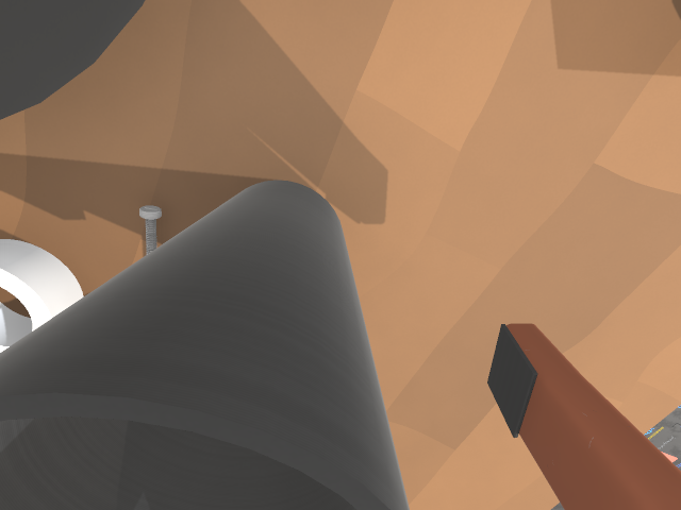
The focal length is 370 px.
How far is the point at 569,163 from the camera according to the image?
0.137 metres

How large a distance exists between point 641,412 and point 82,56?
283mm

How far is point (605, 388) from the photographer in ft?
0.609

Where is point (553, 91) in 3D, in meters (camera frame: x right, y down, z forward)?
(0.073, -0.056, 0.126)

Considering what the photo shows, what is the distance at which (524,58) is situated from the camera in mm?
122

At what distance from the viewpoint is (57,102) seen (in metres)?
0.129

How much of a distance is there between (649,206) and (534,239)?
0.044 m

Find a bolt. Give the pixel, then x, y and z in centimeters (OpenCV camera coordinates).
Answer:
(150, 224), at (-7.4, -1.2, 14.3)

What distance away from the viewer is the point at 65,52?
104 mm

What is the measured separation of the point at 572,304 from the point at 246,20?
171 mm

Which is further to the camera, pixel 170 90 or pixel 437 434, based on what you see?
pixel 437 434

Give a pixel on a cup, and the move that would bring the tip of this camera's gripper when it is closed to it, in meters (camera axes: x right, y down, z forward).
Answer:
(209, 366), offset (-0.007, -0.016, -0.066)

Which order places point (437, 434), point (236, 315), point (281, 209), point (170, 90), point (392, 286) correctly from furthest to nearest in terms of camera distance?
point (437, 434) → point (392, 286) → point (170, 90) → point (281, 209) → point (236, 315)

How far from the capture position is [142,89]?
12.7 centimetres

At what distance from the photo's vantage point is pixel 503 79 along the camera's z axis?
124 mm

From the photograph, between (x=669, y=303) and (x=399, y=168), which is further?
(x=669, y=303)

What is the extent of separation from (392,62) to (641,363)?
182mm

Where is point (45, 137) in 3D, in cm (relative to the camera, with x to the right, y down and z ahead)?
(-10.8, -4.3, 13.5)

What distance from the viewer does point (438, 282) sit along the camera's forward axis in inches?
6.28
